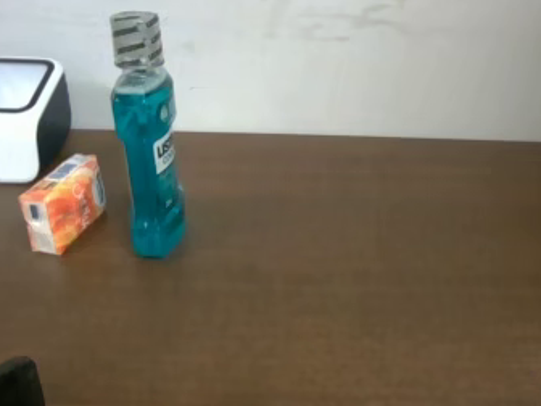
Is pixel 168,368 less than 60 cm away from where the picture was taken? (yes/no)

Yes.

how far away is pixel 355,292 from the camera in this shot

~0.379 m.

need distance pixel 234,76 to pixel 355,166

~0.173 m.

